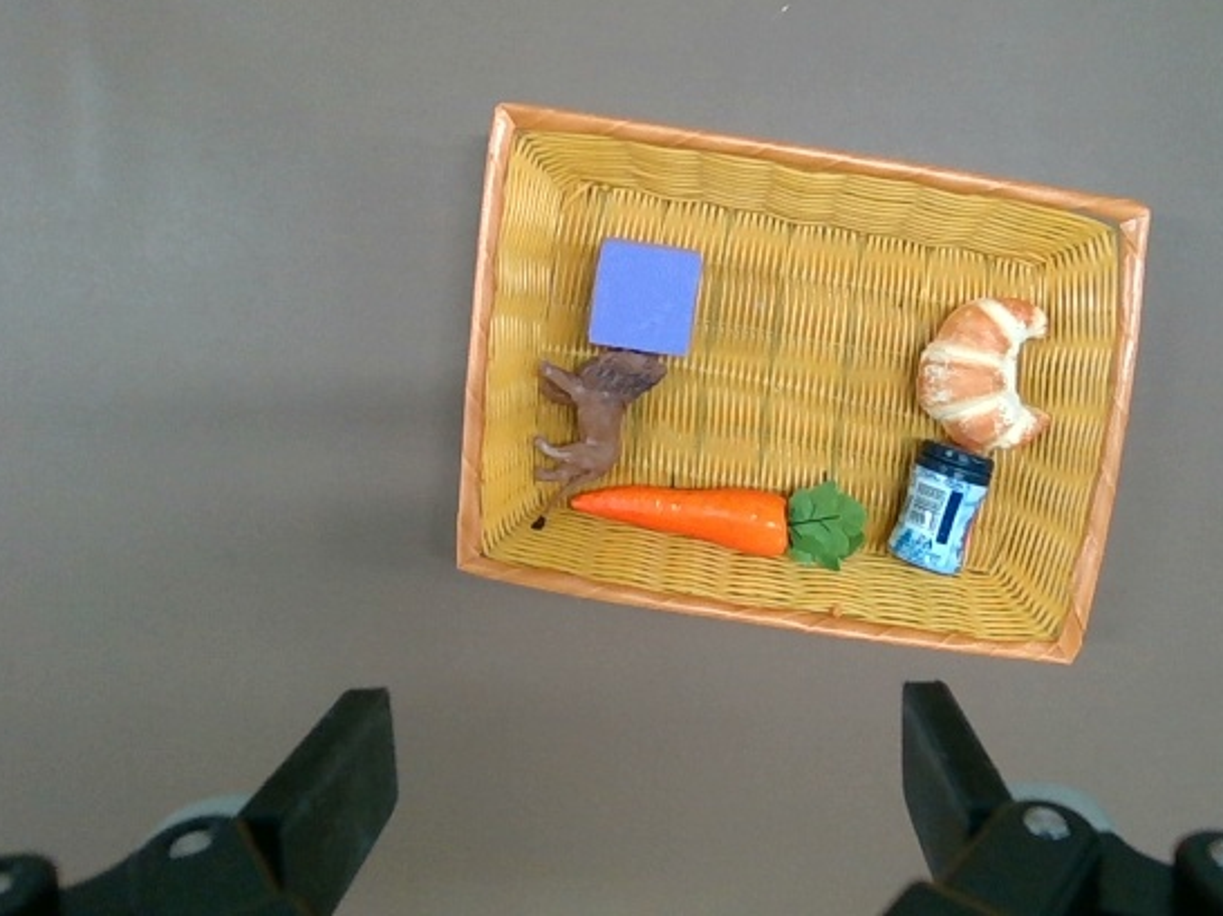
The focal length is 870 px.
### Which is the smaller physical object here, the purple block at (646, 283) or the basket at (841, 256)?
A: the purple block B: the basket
A: the purple block

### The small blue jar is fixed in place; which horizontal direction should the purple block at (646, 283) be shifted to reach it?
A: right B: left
A: right

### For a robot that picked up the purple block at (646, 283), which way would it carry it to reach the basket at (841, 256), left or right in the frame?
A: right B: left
A: right

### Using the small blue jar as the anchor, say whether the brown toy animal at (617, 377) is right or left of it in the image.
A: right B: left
B: left

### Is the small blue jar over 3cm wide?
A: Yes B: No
A: Yes

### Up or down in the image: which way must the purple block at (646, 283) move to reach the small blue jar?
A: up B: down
B: down

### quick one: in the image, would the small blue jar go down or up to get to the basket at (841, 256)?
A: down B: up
B: up

